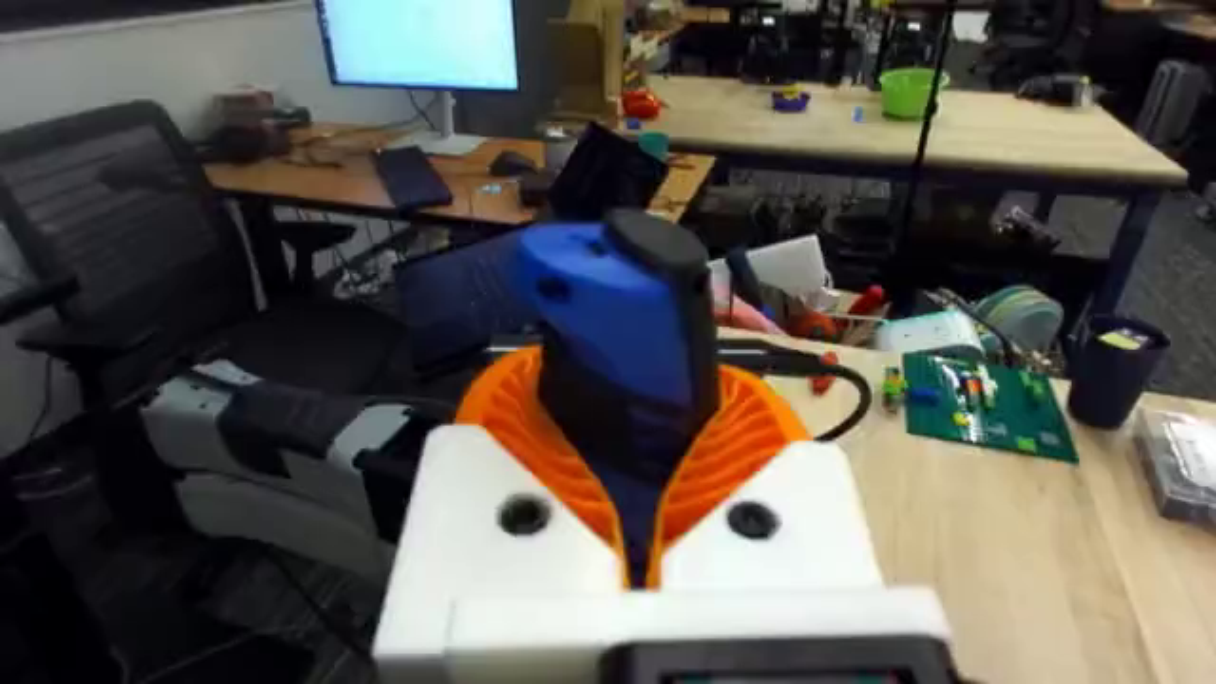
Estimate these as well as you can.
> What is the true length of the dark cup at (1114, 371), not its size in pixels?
~121 millimetres.
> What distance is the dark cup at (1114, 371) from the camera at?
~704 millimetres.
